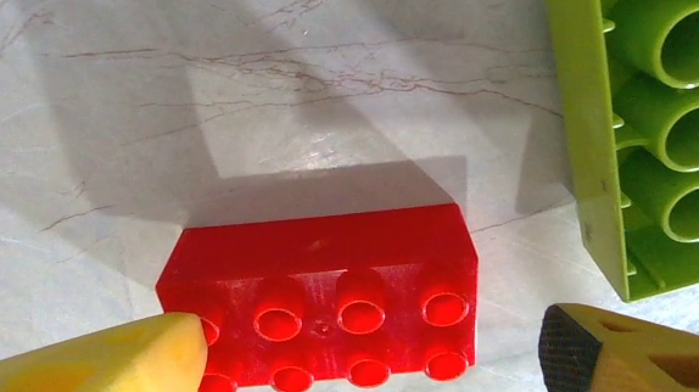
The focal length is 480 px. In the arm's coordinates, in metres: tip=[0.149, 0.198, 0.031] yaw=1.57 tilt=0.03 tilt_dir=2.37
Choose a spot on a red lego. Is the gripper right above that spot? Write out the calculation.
Red lego: at (331, 296)
Spot straight below the gripper: (369, 324)
Error right in the image ~ -0.007 m
Error up in the image ~ 0.005 m
Image right, in the arm's axes = (cos(yaw), sin(yaw)) = (cos(1.57), sin(1.57)) = (0.001, 1.000)
Image up, in the arm's axes = (-sin(yaw), cos(yaw)) = (-1.000, 0.001)
Move = error right * image right + error up * image up = -0.007 * (0.001, 1.000) + 0.005 * (-1.000, 0.001) = (-0.005, -0.007) m
Goal = tip + move = (0.149, 0.198) + (-0.005, -0.007) = (0.144, 0.191) m
Length of the move = sqrt((-0.005)**2 + (-0.007)**2) = 0.009 m
Lined up (within 0.02 m)? 0.009 < 0.02, so yes
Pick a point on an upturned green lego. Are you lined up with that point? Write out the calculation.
Upturned green lego: at (660, 101)
Spot straight below the gripper: (369, 324)
Error right in the image ~ 0.050 m
Error up in the image ~ 0.044 m
Image right, in the arm's axes = (cos(yaw), sin(yaw)) = (cos(1.57), sin(1.57)) = (0.001, 1.000)
Image up, in the arm's axes = (-sin(yaw), cos(yaw)) = (-1.000, 0.001)
Move = error right * image right + error up * image up = 0.050 * (0.001, 1.000) + 0.044 * (-1.000, 0.001) = (-0.044, 0.050) m
Goal = tip + move = (0.149, 0.198) + (-0.044, 0.050) = (0.105, 0.248) m
Length of the move = sqrt((-0.044)**2 + 0.050**2) = 0.067 m
Lined up (within 0.02 m)? 0.067 >= 0.02, so no
